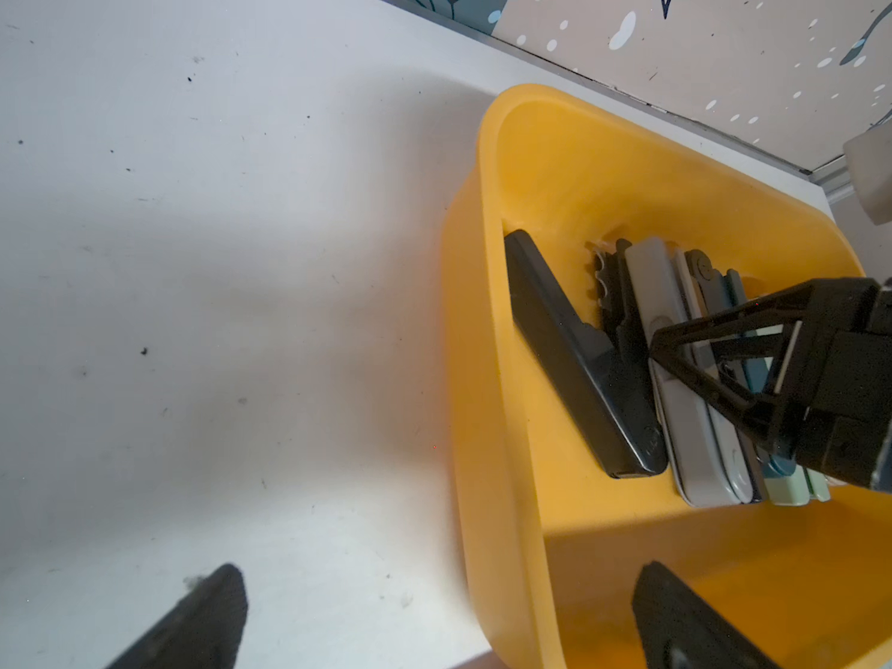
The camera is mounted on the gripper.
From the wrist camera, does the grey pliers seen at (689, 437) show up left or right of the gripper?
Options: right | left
right
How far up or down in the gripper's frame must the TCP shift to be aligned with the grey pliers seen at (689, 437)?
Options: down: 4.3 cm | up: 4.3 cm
down: 4.3 cm
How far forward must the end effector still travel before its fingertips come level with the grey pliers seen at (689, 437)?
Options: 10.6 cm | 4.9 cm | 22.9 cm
10.6 cm
